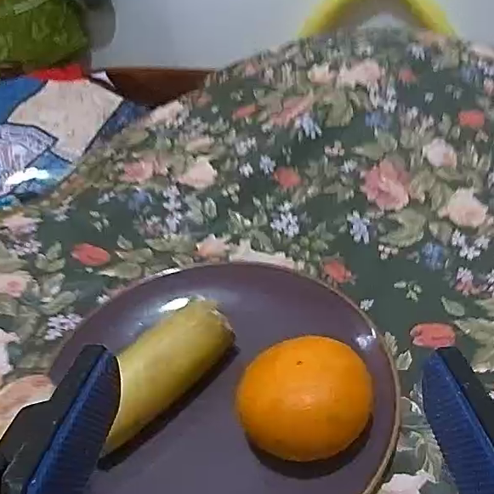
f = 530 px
Guess how far the orange at (304, 397) is from the lens. Answer in centimeters. Roughly is fine.
22
Is the orange at (304, 397)'s width under 9 cm?
Yes.
